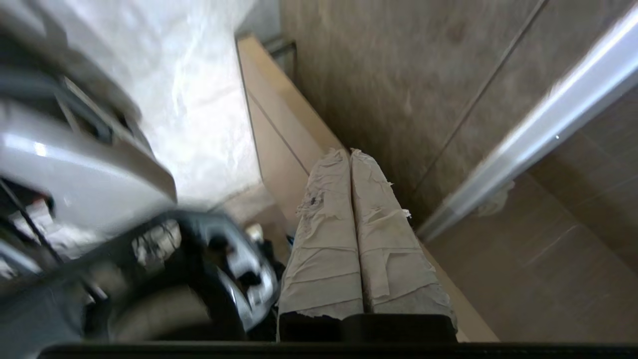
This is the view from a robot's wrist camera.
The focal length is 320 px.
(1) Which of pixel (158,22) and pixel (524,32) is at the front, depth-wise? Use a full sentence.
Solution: Between pixel (158,22) and pixel (524,32), the one that comes first in depth is pixel (524,32).
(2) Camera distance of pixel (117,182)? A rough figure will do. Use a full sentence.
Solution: From the lens, pixel (117,182) is about 56 centimetres away.
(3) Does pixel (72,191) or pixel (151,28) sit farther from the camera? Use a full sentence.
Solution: Ranking pixel (72,191) and pixel (151,28) by depth, the farther comes out as pixel (151,28).
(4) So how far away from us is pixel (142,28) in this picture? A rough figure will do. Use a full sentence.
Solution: Relative to the camera, pixel (142,28) sits at a depth of 67 centimetres.
